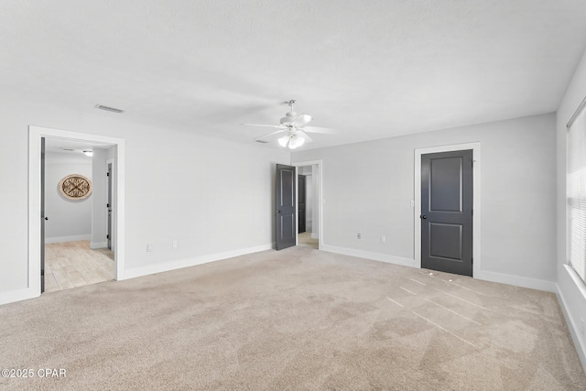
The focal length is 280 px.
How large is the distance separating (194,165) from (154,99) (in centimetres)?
193

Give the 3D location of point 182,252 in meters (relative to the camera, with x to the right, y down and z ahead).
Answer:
(-1.98, 1.02, 4.95)

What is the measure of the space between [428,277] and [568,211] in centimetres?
194

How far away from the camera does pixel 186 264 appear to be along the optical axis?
496 cm

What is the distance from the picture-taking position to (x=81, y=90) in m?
2.98

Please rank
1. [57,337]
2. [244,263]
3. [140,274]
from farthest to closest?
1. [244,263]
2. [140,274]
3. [57,337]

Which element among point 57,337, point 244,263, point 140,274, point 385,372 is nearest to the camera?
point 385,372

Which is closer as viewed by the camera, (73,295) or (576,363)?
(576,363)

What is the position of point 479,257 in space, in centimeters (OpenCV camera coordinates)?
(291, 97, 429)

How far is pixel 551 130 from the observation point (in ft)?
12.3

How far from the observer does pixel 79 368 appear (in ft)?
6.82

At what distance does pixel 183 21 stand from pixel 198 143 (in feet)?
11.5

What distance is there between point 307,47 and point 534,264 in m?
4.27

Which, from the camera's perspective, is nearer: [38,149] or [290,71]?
[290,71]

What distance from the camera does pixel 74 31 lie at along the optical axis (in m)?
1.92

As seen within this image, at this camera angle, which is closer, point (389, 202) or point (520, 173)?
point (520, 173)

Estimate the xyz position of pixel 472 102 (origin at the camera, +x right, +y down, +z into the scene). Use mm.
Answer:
(2177, -1130, 3330)

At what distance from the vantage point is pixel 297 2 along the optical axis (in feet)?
5.37

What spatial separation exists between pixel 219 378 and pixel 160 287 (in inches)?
90.9

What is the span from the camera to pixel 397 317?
9.64 ft

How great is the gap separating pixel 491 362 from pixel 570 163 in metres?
2.32

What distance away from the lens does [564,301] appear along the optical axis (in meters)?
3.04

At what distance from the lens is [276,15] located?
175cm
